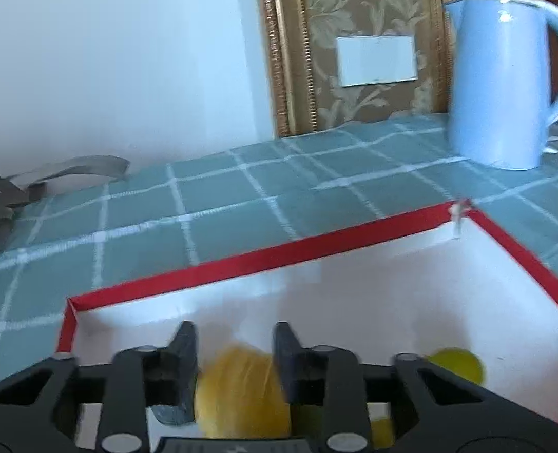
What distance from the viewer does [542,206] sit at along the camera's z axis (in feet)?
1.17

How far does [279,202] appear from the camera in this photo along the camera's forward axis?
0.40 metres

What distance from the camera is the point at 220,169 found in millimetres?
490

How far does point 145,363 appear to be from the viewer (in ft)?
0.31

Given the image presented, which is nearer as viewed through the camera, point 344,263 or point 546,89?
point 344,263

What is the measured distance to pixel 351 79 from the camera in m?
0.65

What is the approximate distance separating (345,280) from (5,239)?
0.38 metres

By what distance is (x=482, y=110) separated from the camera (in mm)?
436

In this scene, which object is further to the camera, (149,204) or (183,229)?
(149,204)

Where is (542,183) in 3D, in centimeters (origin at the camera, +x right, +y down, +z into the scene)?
(33.8, -5.6, 40.3)

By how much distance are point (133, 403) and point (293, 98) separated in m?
0.60

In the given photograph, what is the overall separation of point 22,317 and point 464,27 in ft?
1.94

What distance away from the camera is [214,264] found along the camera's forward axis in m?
0.26

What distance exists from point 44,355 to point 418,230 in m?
0.30

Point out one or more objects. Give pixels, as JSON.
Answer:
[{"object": "yellow fruit", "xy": [242, 393]}]

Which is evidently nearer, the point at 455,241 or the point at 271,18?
the point at 455,241

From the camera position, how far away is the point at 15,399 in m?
0.07

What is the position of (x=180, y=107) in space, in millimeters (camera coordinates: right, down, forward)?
(-171, -214, 646)
